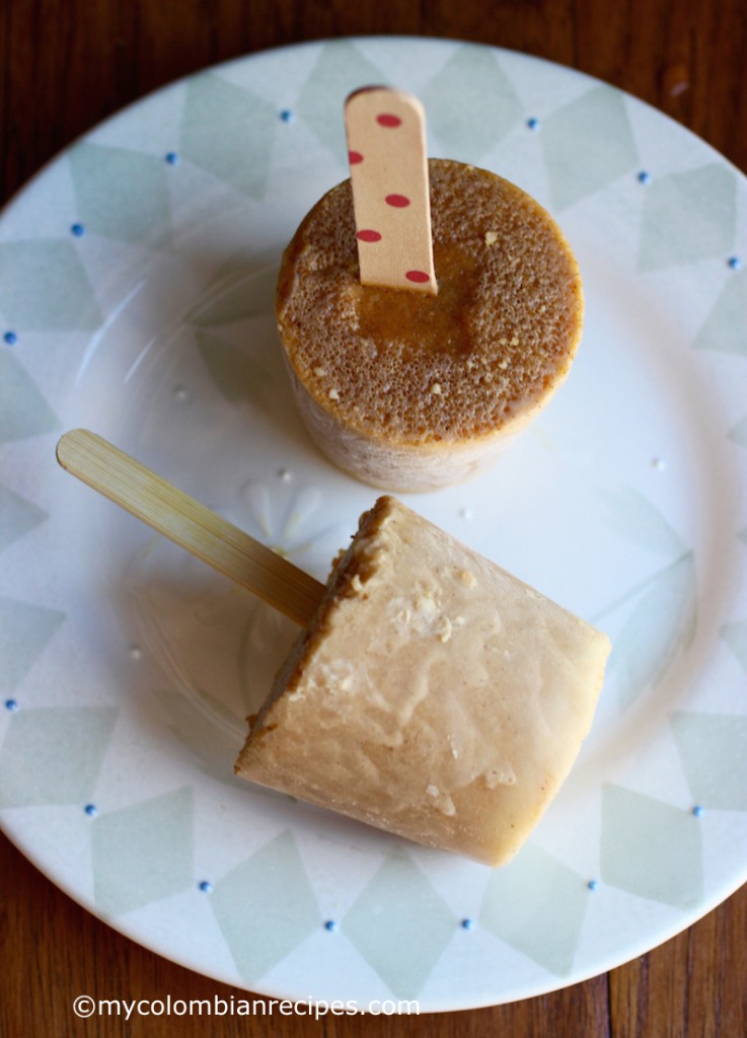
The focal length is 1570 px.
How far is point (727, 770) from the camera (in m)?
0.31
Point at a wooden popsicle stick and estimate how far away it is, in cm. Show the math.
Pixel: (190, 524)
Edges: (61, 439), (314, 607)
Span in pixels = √((314 − 61)² + (607 − 439)²) = 304 px
True span ≈ 5.6 cm
Distance from the camera = focal length × true span / span in pixels = 1570 × 5.6 / 304 = 28.9 cm
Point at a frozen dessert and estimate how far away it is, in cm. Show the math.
Pixel: (429, 692)
Edges: (276, 680), (594, 711)
Span in pixels = √((594 − 276)² + (711 − 680)²) = 320 px
True span ≈ 5.5 cm
Distance from the camera = focal length × true span / span in pixels = 1570 × 5.5 / 320 = 27.0 cm
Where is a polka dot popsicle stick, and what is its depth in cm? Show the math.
Pixel: (390, 188)
Edges: (378, 86), (400, 288)
Span in pixels = √((400 − 378)² + (288 − 86)²) = 203 px
True span ≈ 3.4 cm
Distance from the camera = focal length × true span / span in pixels = 1570 × 3.4 / 203 = 26.3 cm
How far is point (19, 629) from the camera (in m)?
0.31
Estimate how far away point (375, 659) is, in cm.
26.9
